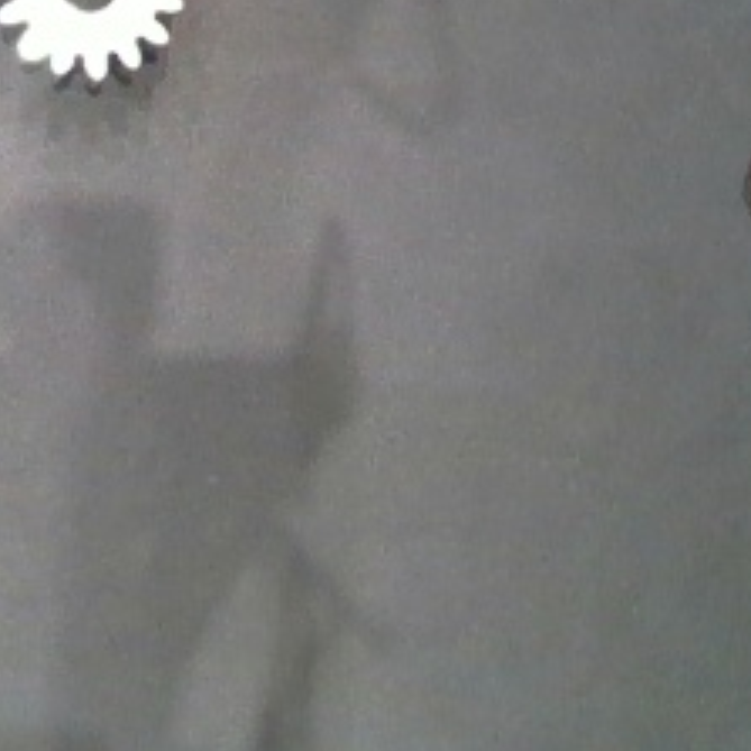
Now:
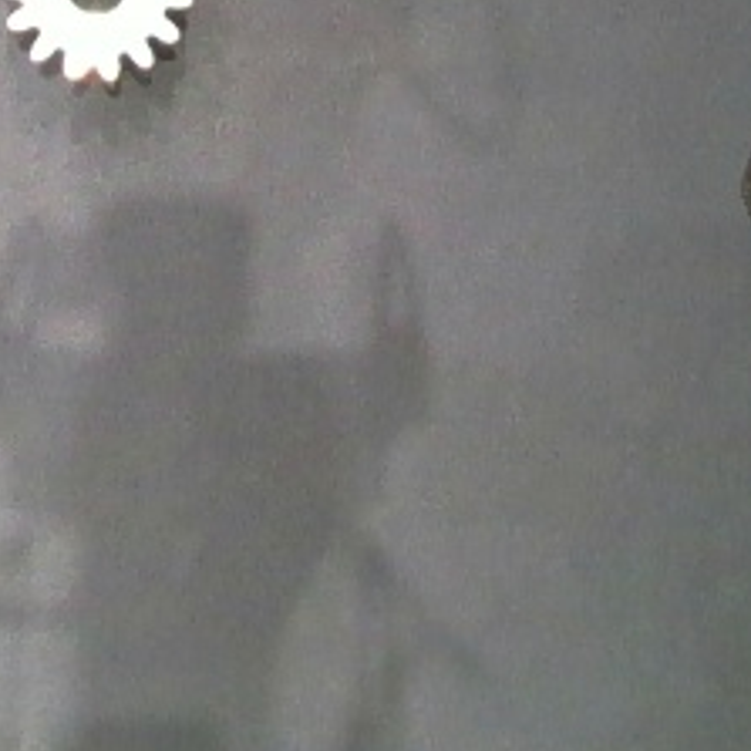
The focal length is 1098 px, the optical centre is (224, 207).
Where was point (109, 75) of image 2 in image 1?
[96, 74]
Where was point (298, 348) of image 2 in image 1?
[261, 352]
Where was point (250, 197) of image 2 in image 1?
[223, 200]
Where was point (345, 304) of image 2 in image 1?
[309, 311]
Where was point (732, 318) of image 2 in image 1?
[674, 340]
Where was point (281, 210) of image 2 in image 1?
[252, 215]
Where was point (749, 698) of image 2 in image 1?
[672, 707]
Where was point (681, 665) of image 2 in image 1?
[612, 673]
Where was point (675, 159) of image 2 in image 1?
[628, 186]
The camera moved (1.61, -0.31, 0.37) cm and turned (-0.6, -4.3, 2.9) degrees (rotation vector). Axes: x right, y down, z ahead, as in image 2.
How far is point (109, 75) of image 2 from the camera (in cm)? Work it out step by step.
Match in image 1: (96, 74)
Lens distortion: small
Corrected for the turn = (96, 74) rotated by (0.6, 4.3, -2.9) degrees = (172, 68)
Parallax in x = 172 - 109 = 63 px
Pixels from centre = 172 - 224 = -52 px
Depth = (focal length * move right - pixels from centre * move ahead) / parallax = (1098 * 1.61 - (-52) * 0.37) / 63 = (1767.78 - (-19.24)) / 63 = 1787.02 / 63 = 28.4 cm
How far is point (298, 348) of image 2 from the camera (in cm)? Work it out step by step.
Match in image 1: (261, 352)
Lens distortion: small
Corrected for the turn = (261, 352) rotated by (0.6, 4.3, -2.9) degrees = (351, 337)
Parallax in x = 351 - 298 = 53 px
Pixels from centre = 351 - 224 = 127 px
Depth = (focal length * move right - pixels from centre * move ahead) / parallax = (1098 * 1.61 - 127 * 0.37) / 53 = (1767.78 - 46.99) / 53 = 1720.79 / 53 = 32.5 cm
